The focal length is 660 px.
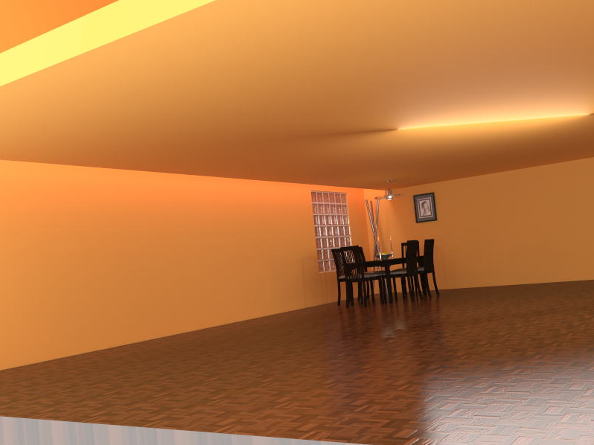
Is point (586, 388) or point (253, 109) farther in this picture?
point (253, 109)

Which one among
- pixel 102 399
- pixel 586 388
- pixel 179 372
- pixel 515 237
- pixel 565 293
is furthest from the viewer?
pixel 515 237

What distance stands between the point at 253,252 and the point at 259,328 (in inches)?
70.2

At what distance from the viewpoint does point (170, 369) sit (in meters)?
4.59

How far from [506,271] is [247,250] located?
4087 millimetres

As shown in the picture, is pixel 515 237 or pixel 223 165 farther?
pixel 515 237

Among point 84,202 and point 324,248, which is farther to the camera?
point 324,248

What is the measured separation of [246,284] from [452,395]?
5.68 metres

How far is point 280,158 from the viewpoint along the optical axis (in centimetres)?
669

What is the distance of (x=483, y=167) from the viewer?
910 cm

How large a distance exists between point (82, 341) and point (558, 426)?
16.5ft

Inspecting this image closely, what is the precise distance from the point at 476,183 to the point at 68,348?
21.7 ft

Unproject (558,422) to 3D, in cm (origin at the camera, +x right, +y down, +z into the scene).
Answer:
(92, 70, 229)

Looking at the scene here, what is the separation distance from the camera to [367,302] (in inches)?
365

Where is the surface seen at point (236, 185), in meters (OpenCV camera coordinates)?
(-0.78, -0.47, 8.47)

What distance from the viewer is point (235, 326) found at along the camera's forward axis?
7.56 meters

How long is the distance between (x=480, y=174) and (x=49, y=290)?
259 inches

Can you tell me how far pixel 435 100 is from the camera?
4.75 m

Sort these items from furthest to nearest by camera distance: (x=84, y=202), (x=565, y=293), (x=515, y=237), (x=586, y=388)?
(x=515, y=237) → (x=565, y=293) → (x=84, y=202) → (x=586, y=388)

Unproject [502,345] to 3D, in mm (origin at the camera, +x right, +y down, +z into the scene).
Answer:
(1298, 777, 4130)

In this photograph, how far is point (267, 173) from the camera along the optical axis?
7.61 meters

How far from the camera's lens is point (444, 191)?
10.5m

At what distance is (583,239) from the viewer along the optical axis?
30.6ft
